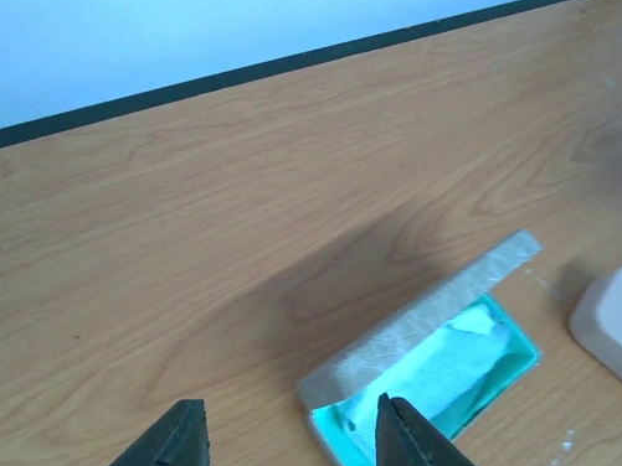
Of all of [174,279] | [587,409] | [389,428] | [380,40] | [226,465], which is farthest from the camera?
[380,40]

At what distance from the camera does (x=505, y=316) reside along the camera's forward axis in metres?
0.343

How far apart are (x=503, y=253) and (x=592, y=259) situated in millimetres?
182

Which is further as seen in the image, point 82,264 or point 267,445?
point 82,264

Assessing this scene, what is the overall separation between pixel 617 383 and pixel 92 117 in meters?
0.444

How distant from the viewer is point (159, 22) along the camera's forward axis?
1.207 ft

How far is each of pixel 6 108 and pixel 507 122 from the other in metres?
0.435

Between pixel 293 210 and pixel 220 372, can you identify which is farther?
pixel 293 210

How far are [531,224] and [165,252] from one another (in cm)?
30.0

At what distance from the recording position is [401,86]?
0.471 m

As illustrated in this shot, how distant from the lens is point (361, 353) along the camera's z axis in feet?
0.745

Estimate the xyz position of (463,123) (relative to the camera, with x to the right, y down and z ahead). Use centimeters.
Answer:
(14.2, -10.2, 46.5)

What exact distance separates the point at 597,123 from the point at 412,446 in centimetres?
54.7

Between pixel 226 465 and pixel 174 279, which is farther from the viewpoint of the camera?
pixel 174 279

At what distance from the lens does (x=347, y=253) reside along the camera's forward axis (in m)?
0.356

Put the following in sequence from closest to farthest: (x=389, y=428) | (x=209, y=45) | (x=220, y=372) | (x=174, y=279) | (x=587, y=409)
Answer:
(x=389, y=428) < (x=220, y=372) < (x=174, y=279) < (x=587, y=409) < (x=209, y=45)

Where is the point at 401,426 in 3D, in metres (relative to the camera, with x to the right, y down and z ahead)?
(0.015, 0.031, 0.077)

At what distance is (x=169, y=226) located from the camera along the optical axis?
33.1 centimetres

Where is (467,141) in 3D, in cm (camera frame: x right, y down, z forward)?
(14.2, -8.3, 45.3)

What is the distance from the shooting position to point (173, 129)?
375mm

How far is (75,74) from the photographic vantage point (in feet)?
1.178

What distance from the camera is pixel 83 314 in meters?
0.285

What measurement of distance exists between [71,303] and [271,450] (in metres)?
0.149
